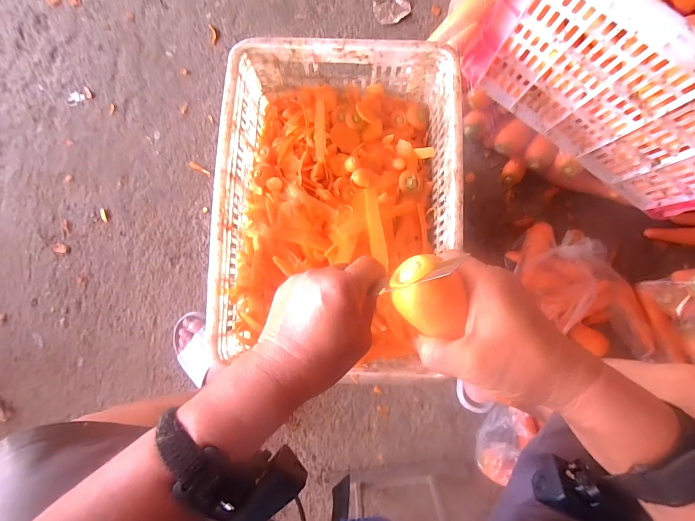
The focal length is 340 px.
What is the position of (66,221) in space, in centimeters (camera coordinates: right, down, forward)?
(-73.7, -10.3, 89.2)

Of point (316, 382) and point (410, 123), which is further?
point (410, 123)

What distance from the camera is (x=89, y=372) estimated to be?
876mm

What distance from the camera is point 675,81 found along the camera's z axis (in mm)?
446

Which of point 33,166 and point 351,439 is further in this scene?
point 33,166

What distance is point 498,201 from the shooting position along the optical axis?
2.594 feet

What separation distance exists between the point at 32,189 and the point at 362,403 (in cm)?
101.7

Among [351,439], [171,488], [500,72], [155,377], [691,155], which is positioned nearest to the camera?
[171,488]

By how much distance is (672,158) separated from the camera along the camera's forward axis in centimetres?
53.5

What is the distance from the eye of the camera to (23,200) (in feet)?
2.996

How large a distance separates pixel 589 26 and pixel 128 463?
0.689 metres

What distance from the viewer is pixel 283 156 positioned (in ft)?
2.025

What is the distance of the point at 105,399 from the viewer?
33.90 inches

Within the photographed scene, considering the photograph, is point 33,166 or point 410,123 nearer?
point 410,123

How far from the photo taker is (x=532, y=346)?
0.227 m

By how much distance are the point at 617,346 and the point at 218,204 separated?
0.814m

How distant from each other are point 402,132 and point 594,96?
0.305 metres

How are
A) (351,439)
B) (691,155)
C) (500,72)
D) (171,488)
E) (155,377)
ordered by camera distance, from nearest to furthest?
1. (171,488)
2. (691,155)
3. (500,72)
4. (351,439)
5. (155,377)

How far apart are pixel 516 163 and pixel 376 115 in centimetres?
34.0

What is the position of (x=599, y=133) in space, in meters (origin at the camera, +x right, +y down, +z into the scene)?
(0.437, -0.219, 0.587)

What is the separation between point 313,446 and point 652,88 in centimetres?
87.8

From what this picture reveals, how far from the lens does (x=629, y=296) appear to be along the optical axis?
0.709 meters

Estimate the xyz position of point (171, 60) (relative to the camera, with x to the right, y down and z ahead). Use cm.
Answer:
(-43.6, -49.8, 84.3)
